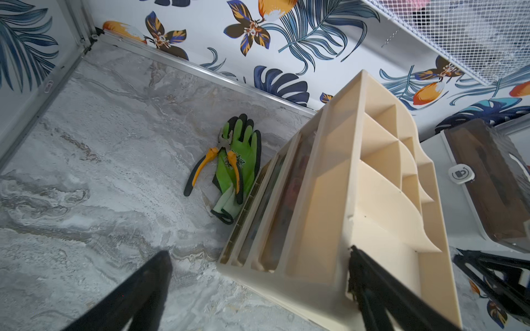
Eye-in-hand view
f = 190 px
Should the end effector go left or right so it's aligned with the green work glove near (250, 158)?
left
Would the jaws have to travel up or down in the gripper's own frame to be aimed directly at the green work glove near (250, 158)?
Down.
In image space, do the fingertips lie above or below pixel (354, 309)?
Above.
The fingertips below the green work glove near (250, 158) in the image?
Yes.
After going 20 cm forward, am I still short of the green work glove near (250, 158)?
Yes.
